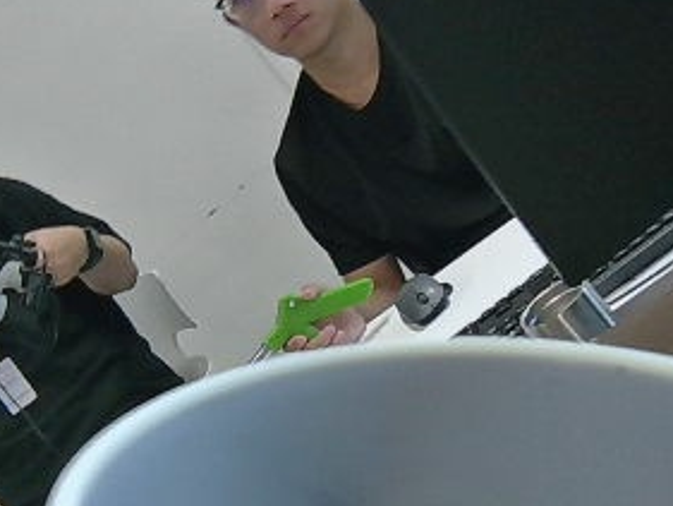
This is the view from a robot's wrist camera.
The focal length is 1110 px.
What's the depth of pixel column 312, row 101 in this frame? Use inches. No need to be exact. Maybe 67 in.
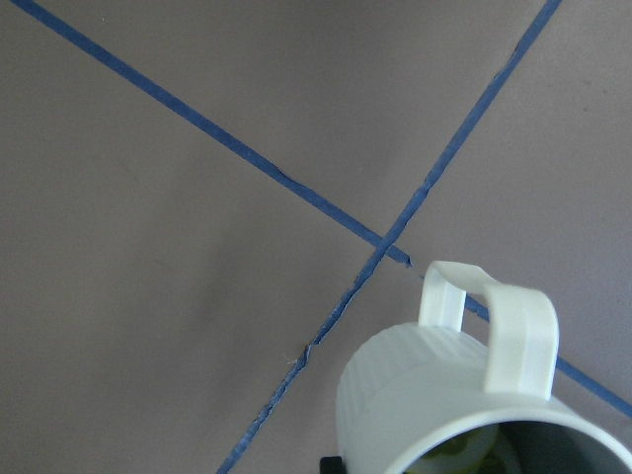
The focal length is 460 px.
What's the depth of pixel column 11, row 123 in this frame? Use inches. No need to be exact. Maybe 14 in.
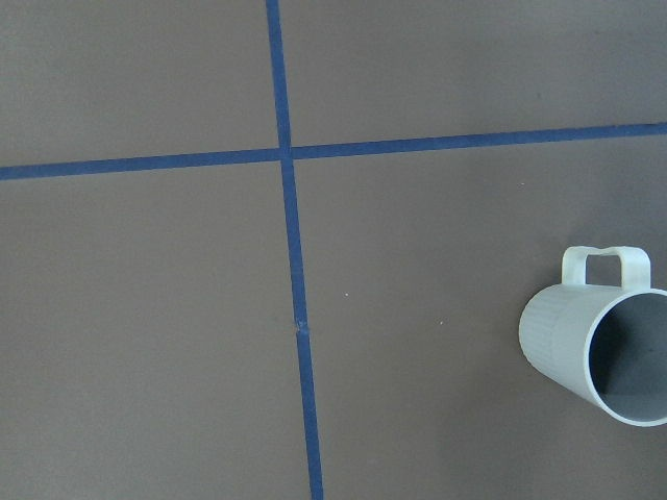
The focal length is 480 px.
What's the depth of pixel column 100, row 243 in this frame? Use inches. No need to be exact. Maybe 14 in.
